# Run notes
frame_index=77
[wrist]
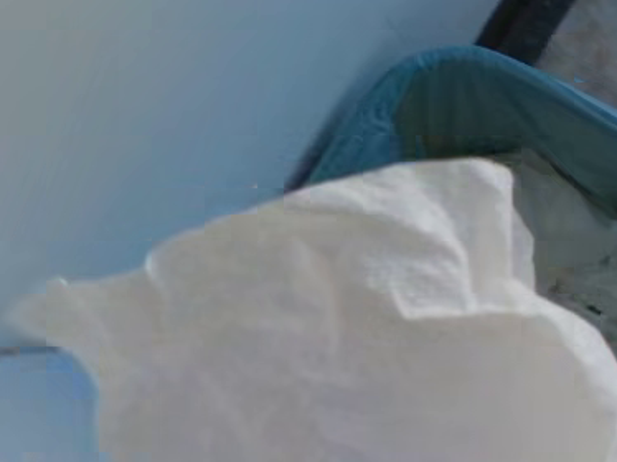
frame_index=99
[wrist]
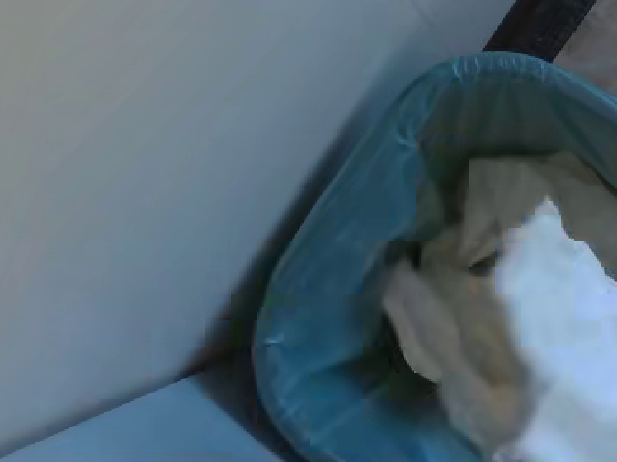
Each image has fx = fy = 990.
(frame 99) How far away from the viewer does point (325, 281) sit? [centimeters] 58.6 cm
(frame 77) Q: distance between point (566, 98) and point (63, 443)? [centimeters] 37.1 cm
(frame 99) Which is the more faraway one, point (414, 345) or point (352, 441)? point (414, 345)
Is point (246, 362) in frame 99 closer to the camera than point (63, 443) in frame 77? no
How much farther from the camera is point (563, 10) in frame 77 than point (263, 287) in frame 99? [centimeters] 36.0 cm
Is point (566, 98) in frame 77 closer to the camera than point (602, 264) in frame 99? yes
